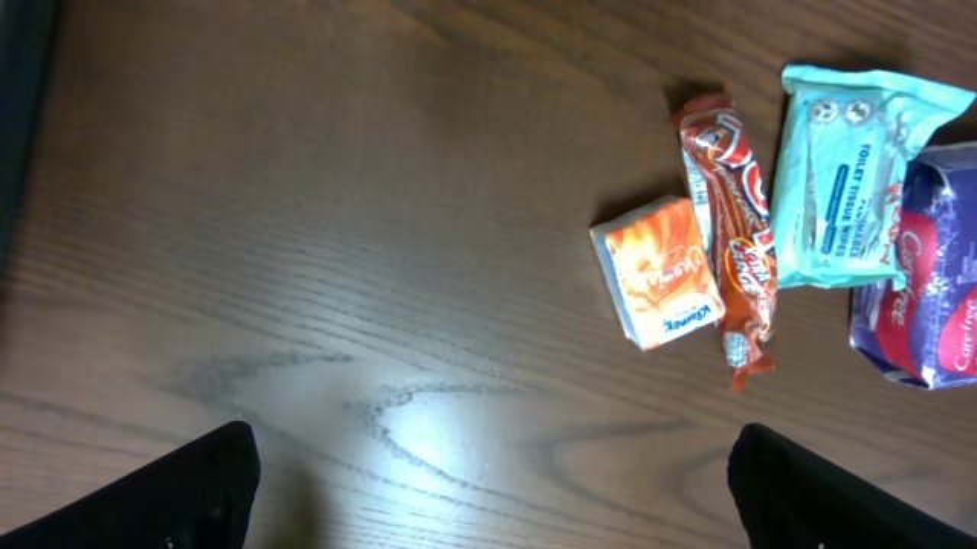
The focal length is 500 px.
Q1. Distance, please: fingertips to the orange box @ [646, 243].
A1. 190 mm

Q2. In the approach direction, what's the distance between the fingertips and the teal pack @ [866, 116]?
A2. 188 mm

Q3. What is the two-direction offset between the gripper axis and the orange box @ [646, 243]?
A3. Right 81 mm; down 27 mm

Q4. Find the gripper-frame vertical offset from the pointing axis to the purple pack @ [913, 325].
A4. Down 70 mm

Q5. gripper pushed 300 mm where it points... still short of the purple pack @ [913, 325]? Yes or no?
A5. No

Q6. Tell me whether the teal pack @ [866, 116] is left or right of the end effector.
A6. Right

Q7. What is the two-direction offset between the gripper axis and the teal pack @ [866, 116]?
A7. Right 190 mm; up 35 mm

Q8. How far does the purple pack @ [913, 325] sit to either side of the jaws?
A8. Right 230 mm

